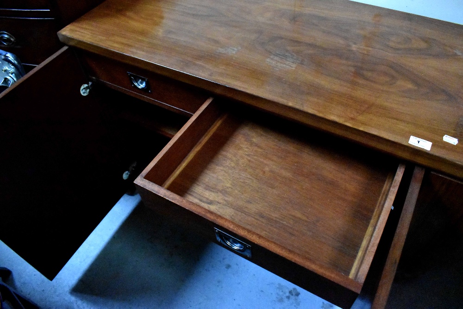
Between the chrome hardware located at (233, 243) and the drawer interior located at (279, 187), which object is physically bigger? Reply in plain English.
Out of the drawer interior located at (279, 187) and the chrome hardware located at (233, 243), the one that is bigger in person is the drawer interior.

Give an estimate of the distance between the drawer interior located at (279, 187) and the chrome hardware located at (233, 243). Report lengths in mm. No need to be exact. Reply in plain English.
The estimated distance from the chrome hardware located at (233, 243) to the drawer interior located at (279, 187) is 156mm.

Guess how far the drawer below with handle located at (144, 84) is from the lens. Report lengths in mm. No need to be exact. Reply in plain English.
The estimated depth of the drawer below with handle located at (144, 84) from the camera is 1197mm.

